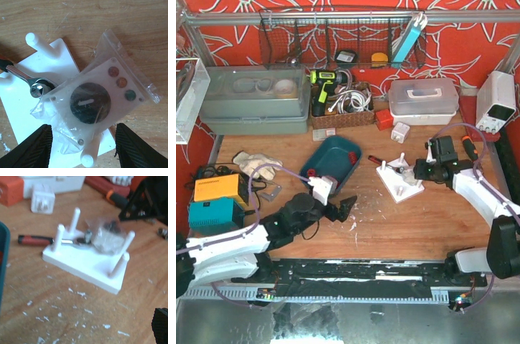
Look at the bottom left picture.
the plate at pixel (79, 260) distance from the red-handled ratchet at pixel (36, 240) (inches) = 4
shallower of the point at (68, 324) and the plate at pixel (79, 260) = point at (68, 324)
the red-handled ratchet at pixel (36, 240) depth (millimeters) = 321
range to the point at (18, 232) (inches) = 14
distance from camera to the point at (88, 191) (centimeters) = 63
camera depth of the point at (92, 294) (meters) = 0.30
